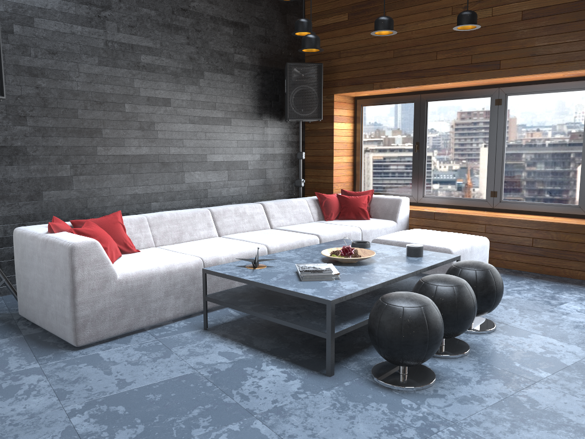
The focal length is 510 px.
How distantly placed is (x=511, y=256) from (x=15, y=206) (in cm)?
476

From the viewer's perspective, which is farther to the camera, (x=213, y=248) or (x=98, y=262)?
(x=213, y=248)

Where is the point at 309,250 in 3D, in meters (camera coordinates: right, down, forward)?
(0.14, 0.26, 4.10)

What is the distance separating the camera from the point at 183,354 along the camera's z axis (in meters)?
3.08

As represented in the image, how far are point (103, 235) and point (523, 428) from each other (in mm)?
2845

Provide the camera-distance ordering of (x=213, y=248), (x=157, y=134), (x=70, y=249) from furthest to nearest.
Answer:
(x=157, y=134), (x=213, y=248), (x=70, y=249)

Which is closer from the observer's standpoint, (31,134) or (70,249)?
(70,249)

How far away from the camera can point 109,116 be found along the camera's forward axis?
4893 mm

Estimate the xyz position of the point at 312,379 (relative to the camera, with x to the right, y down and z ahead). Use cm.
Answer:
(11, 87, 274)

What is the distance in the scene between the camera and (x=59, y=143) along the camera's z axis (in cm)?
456

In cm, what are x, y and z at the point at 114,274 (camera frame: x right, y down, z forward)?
(-114, 36, 326)

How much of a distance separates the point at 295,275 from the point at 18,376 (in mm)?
1676

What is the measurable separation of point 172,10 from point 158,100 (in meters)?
0.96

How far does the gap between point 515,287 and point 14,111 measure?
4.63 metres

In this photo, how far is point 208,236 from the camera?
4.63 metres

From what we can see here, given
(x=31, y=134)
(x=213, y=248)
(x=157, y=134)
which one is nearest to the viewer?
(x=213, y=248)

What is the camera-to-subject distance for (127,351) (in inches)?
123

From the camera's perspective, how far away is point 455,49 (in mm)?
5444

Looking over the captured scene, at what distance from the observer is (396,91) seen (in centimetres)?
632

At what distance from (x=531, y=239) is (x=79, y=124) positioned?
453 cm

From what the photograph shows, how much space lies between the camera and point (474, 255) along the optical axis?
4.42m

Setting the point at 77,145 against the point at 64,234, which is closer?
the point at 64,234

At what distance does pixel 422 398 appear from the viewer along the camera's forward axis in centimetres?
252
